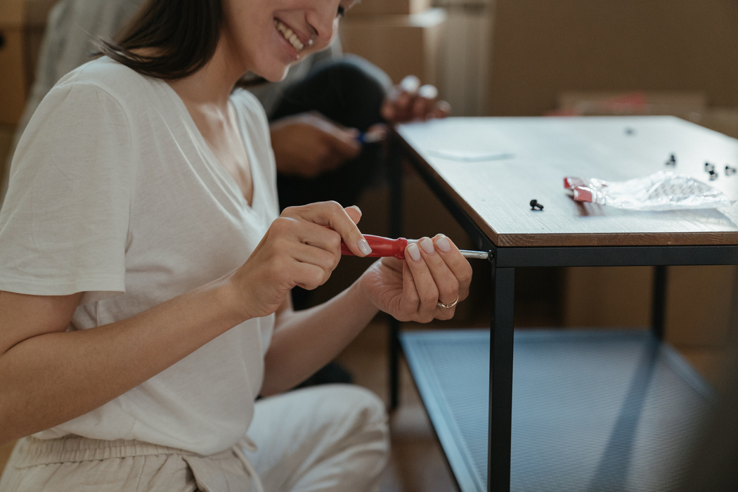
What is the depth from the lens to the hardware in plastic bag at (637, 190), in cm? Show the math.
Opposite edges: (571, 191), (720, 191)
True size across the line of sight ≈ 14.8 cm
Apparent size = 720 - 571 = 149 px
Focal length ≈ 690 px
Depth = focal length · true size / apparent size = 690 · 14.8 / 149 = 68.5 cm
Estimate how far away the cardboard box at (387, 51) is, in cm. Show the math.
Opposite edges: (340, 40), (440, 40)
True size across the line of sight ≈ 24.4 cm
Apparent size = 440 - 340 = 100 px
Depth = focal length · true size / apparent size = 690 · 24.4 / 100 = 168.4 cm
